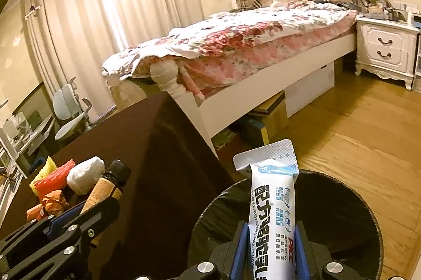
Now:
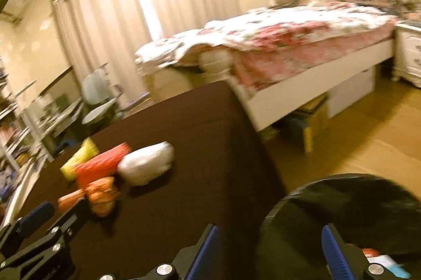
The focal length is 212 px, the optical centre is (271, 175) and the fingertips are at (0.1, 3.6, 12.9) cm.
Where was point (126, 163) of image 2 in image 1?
[70, 176]
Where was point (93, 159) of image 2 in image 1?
[49, 174]
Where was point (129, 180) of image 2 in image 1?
[75, 190]
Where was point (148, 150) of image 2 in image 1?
[85, 164]
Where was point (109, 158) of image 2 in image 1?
[61, 173]
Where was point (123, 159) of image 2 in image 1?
[69, 173]
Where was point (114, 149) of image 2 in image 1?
[65, 164]
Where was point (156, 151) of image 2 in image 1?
[90, 164]
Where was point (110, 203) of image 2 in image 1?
[59, 212]
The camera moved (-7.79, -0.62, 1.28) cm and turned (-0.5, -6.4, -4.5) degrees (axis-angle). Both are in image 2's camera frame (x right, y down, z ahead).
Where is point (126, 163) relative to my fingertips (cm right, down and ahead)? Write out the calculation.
In image 1: (70, 176)
Lens distortion: too large to triangulate
Depth by eye ≈ 19.5 cm
Right of the camera ≈ -16.1 cm
Down from the camera ≈ -1.4 cm
From the fingertips = (right, down, depth) - fingertips = (-16.1, -1.4, 19.5) - (0.1, 3.6, 12.9) = (-16.2, -5.0, 6.6) cm
Would the fingertips close on that exact spot? no
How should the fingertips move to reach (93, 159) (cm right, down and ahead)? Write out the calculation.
In image 1: (49, 174)
Lens distortion: too large to triangulate
Depth by eye ≈ 20.7 cm
Right of the camera ≈ -23.6 cm
Down from the camera ≈ -2.2 cm
From the fingertips = (right, down, depth) - fingertips = (-23.6, -2.2, 20.7) - (0.1, 3.6, 12.9) = (-23.7, -5.8, 7.8) cm
Would the fingertips close on that exact spot? no
